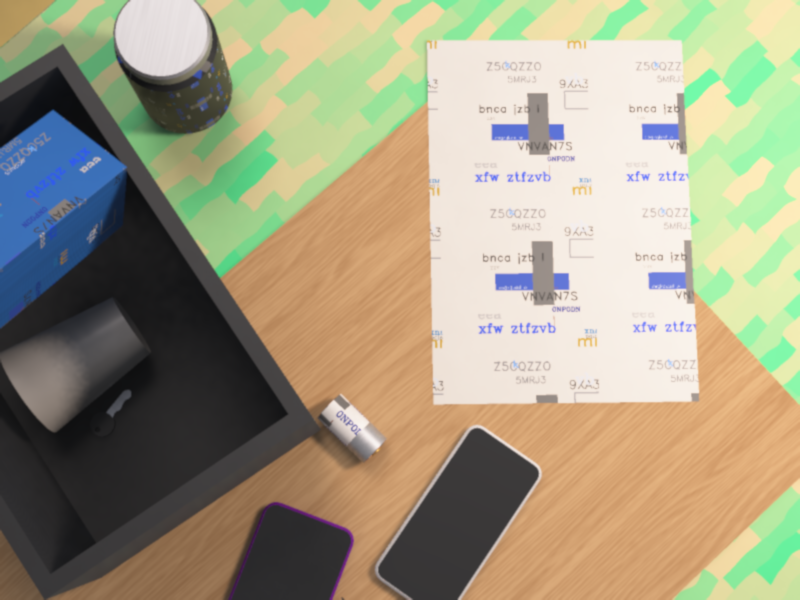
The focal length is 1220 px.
far object the point at <623, 91> vs the jar at pixel <173, 62>: The point at <623, 91>.
the battery at pixel <352, 428> depth value: 920 mm.
straight-line distance the jar at pixel <173, 62> to the battery at pixel <352, 428>: 299 mm.
the phone at pixel <459, 519> depth: 931 mm.
the point at <6, 347> z-depth: 943 mm.
